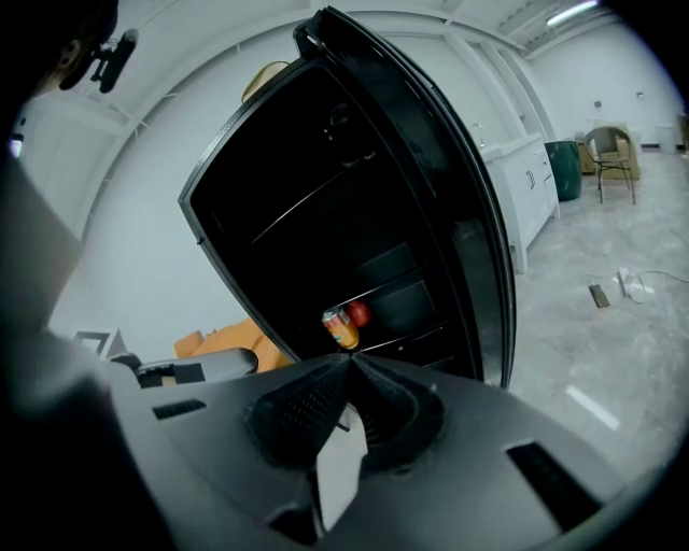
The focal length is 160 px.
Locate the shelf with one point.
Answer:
(407, 340)

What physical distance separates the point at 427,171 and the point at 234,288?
1.082 feet

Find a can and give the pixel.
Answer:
(338, 329)

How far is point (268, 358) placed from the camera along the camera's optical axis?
57.5 cm

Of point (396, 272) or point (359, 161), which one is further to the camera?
point (396, 272)

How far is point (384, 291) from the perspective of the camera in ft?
1.76

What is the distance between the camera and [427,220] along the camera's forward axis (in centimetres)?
17.0

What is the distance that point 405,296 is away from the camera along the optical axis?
0.54 m

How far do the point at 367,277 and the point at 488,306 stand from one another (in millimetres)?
395

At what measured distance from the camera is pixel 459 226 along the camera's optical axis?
0.433ft

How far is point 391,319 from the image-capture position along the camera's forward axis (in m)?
0.58

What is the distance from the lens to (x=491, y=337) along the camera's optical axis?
168 mm

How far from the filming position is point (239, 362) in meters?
0.12

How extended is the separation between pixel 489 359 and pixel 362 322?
0.971ft

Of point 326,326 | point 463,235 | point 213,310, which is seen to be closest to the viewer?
point 463,235

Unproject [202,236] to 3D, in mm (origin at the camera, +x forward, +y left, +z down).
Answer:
(227, 263, -69)

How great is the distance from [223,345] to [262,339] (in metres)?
0.28

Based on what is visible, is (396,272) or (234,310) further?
(234,310)

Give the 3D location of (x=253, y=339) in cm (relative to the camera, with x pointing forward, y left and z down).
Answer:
(81.1, 55.2, 37.1)
